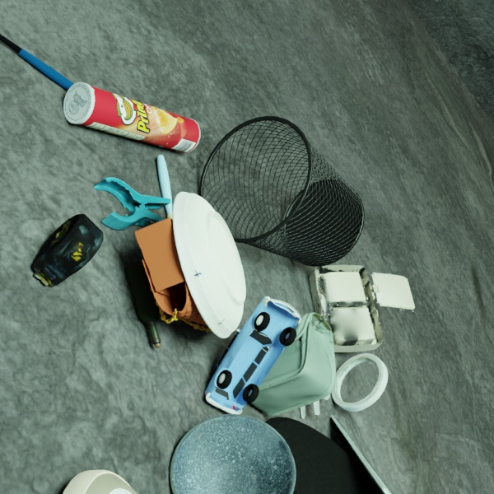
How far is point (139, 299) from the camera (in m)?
0.883
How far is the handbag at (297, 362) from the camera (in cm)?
97.5
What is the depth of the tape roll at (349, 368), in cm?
113.3
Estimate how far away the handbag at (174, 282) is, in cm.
91.5
